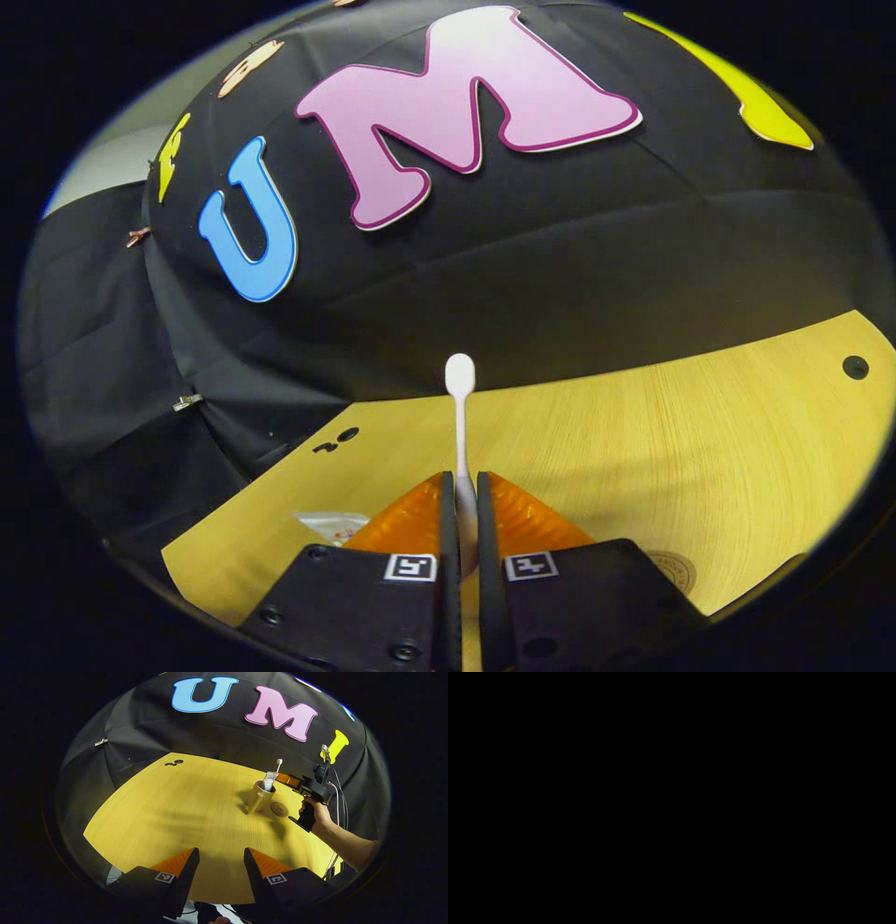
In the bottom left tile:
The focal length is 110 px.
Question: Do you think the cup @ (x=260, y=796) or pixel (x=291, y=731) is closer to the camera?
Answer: The cup @ (x=260, y=796)

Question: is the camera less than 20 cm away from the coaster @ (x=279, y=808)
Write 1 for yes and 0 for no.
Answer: 0

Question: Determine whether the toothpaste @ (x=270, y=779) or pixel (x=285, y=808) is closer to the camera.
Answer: The toothpaste @ (x=270, y=779)

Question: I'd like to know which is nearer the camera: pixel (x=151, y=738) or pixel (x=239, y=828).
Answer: Pixel (x=239, y=828)

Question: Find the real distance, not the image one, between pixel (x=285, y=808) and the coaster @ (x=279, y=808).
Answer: 3.6 cm

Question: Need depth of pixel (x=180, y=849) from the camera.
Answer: 25.2 cm

